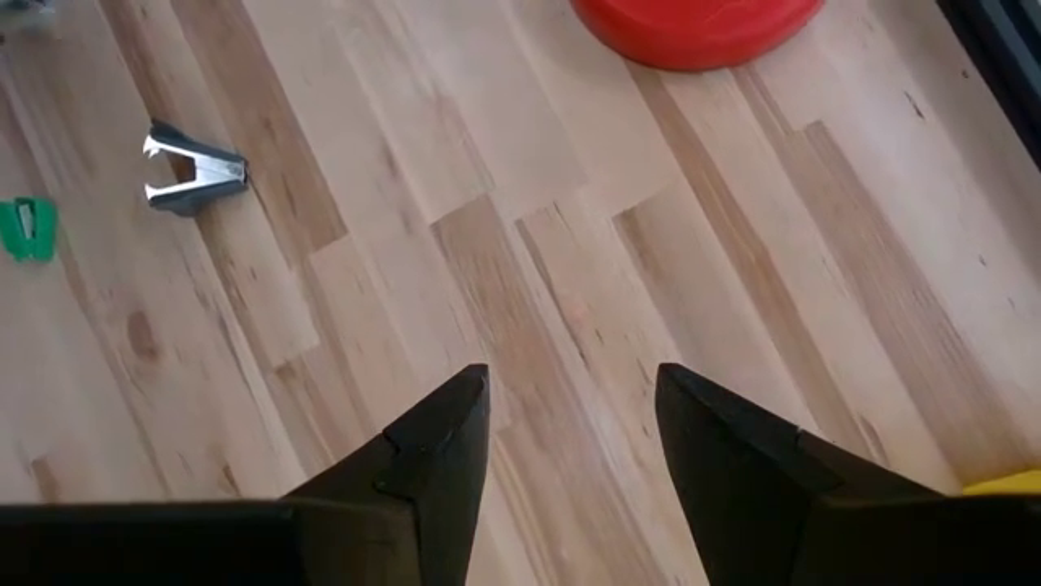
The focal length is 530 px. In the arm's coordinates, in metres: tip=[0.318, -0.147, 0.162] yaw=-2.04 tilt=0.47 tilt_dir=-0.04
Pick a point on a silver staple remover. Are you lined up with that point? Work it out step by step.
Silver staple remover: at (222, 178)
Going straight down, the gripper lands at: (618, 351)
Gap right in the image ≈ -0.224 m
Gap up in the image ≈ 0.097 m
Image right, in the arm's axes = (cos(yaw), sin(yaw)) = (cos(-2.04), sin(-2.04)) = (-0.452, -0.892)
Image up, in the arm's axes = (-sin(yaw), cos(yaw)) = (0.892, -0.452)
Move = gap right * image right + gap up * image up = -0.224 * (-0.452, -0.892) + 0.097 * (0.892, -0.452) = (0.188, 0.156) m
Target = tip + move = (0.318, -0.147) + (0.188, 0.156) = (0.506, 0.009) m
Length of the move = sqrt(0.188^2 + 0.156^2) = 0.244 m
Lined up (within 0.02 m)? 0.244 >= 0.02, so no
